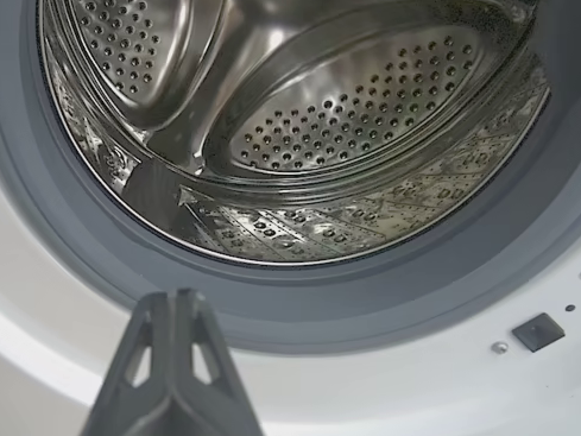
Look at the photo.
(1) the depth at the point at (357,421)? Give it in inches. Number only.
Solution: 16.2
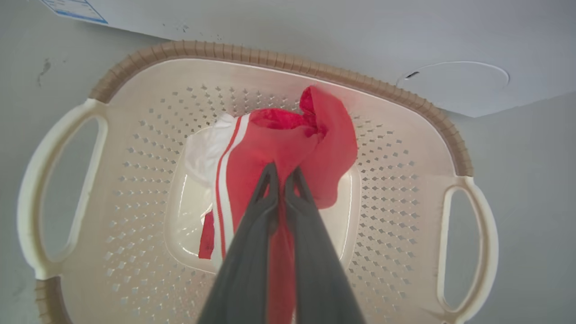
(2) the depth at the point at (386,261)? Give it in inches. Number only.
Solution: 9.5
